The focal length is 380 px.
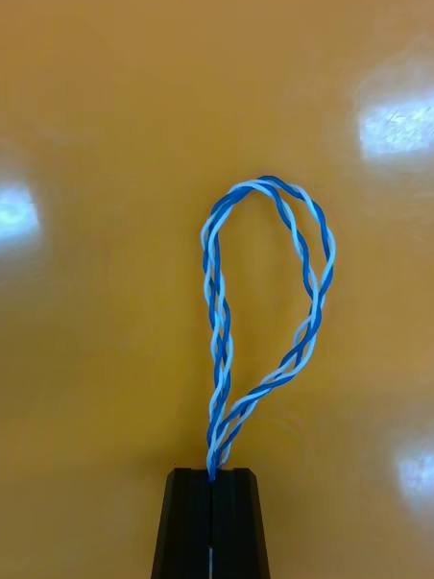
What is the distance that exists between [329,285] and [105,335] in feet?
0.204

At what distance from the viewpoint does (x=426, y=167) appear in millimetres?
95

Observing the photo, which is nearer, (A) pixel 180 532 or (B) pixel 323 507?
(A) pixel 180 532

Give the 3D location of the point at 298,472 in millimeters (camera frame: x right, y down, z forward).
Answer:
(24, 55, 113)

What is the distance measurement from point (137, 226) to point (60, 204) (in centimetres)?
2.1

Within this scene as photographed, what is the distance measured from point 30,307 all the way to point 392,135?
0.340 feet

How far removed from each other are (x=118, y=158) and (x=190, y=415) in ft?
0.236

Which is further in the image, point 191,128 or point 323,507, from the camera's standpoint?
point 323,507

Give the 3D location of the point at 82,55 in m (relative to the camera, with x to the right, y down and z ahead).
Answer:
(-0.032, -0.056, 0.090)

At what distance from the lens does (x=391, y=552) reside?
0.389 ft

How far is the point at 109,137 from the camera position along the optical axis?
0.307 feet

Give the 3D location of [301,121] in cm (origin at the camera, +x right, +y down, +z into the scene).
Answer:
(2.1, -4.1, 9.3)

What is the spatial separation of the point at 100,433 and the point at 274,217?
3.09 inches

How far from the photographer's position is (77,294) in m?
0.101

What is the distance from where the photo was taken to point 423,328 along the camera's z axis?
0.104 metres

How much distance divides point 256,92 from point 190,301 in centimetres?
5.4

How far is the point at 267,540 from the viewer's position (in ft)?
0.385

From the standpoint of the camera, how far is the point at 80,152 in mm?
94

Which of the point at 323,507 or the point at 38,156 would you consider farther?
the point at 323,507

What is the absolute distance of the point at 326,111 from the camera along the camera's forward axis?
93 millimetres

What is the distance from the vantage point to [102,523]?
0.380ft
